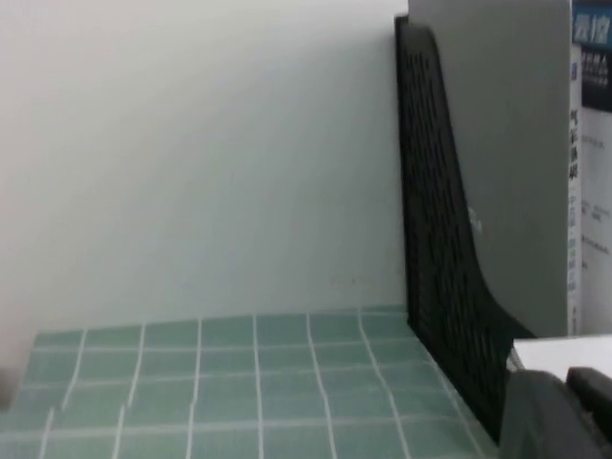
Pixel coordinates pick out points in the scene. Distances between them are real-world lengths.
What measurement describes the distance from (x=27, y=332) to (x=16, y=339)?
0.039 ft

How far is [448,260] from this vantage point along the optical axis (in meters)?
0.505

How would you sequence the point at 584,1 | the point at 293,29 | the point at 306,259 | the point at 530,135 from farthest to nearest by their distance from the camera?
the point at 306,259 > the point at 293,29 > the point at 530,135 > the point at 584,1

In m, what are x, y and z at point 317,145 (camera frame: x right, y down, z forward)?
(0.010, -0.072, 0.585)

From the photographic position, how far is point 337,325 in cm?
62.3

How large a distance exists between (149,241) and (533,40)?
36.9 centimetres

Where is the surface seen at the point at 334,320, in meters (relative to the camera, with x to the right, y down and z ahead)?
(0.027, 0.085, 0.632)

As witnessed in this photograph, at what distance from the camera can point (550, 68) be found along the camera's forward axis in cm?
33.2

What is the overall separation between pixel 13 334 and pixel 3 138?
0.176m

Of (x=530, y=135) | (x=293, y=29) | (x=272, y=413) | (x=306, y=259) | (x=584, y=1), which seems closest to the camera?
(x=584, y=1)

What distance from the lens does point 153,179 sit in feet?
1.884

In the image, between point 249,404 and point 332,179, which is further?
point 332,179

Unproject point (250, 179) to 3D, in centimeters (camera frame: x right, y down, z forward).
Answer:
(-4.8, -4.3, 58.7)

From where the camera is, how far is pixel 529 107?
0.358 meters

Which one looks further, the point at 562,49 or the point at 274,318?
the point at 274,318

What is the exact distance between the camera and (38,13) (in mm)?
519

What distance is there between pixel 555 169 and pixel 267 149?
0.285 m

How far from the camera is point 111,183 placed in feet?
1.869

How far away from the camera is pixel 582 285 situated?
362mm

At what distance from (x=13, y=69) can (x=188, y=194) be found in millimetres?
165

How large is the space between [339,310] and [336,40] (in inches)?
9.73

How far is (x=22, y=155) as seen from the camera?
1.811 ft

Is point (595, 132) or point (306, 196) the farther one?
point (306, 196)
